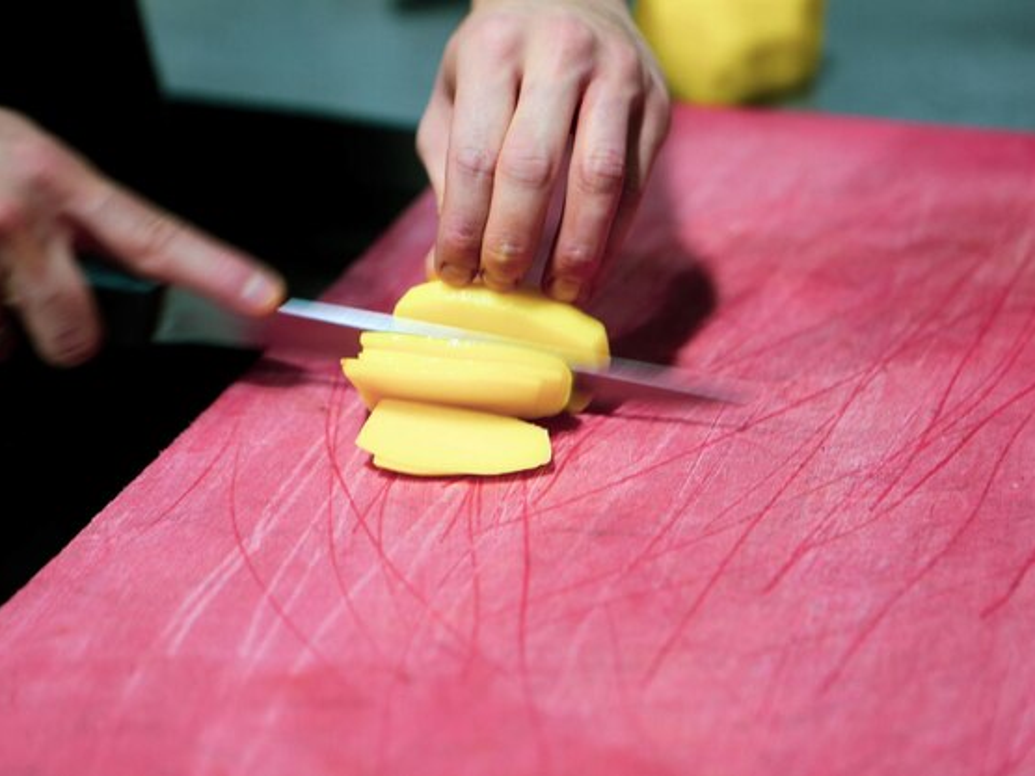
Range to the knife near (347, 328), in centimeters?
58.8 centimeters

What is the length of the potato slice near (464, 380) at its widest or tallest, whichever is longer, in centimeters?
7.9 centimeters

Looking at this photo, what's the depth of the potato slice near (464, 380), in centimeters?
55.9 centimeters

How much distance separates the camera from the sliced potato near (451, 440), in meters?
0.565 meters

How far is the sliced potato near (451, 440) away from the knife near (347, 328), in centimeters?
6.0 centimeters

